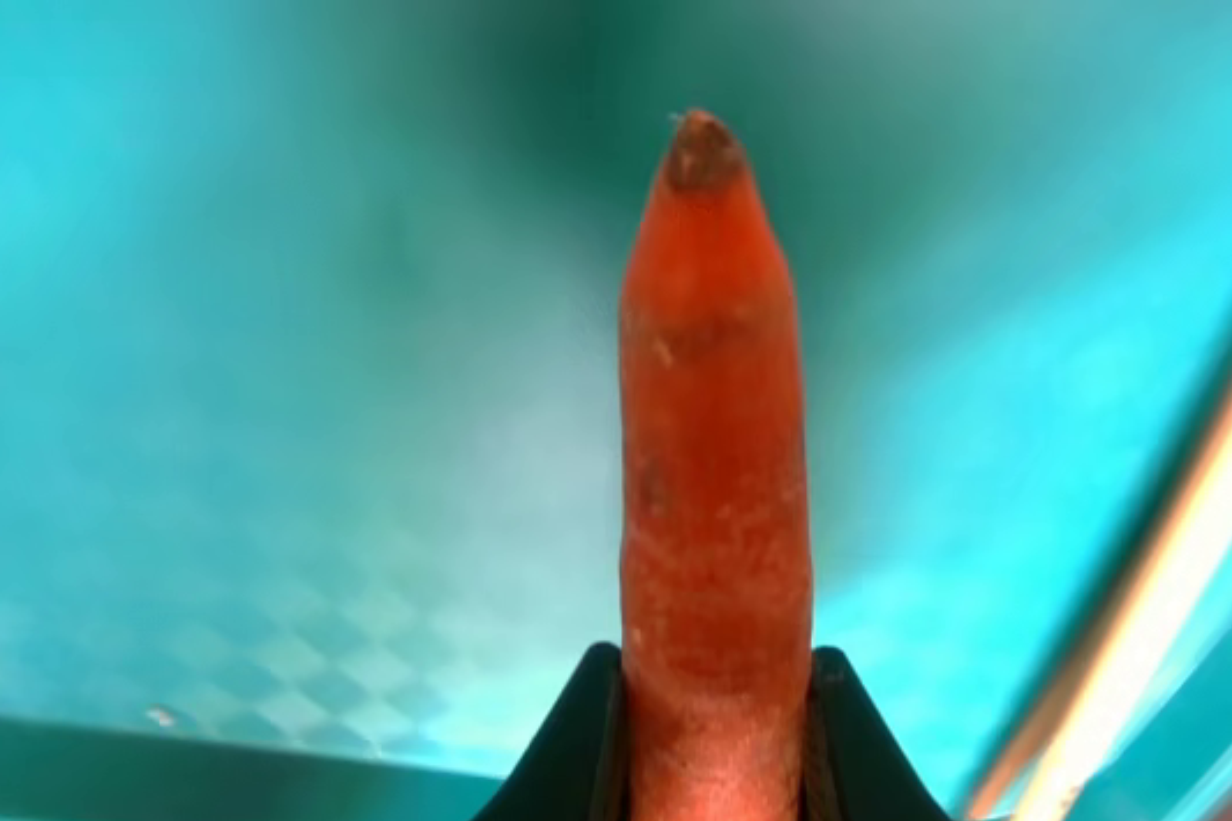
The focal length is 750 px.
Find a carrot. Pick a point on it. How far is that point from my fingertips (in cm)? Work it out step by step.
Where the fingertips would meet: pixel (709, 684), depth ≈ 9.5 cm
Carrot: pixel (717, 551), depth ≈ 7.4 cm
Forward = object depth - fingertip depth = 7.4 - 9.5 = -2.1 cm
Right of the fingertips ≈ 0.1 cm
Down from the fingertips ≈ -2.1 cm
Total distance = √(forward² + right² + down²) = √((-2.1)² + 0.1² + (-2.1)²) = 3.0 cm
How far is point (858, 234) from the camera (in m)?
0.11
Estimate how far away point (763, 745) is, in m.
0.08
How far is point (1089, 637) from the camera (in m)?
0.15
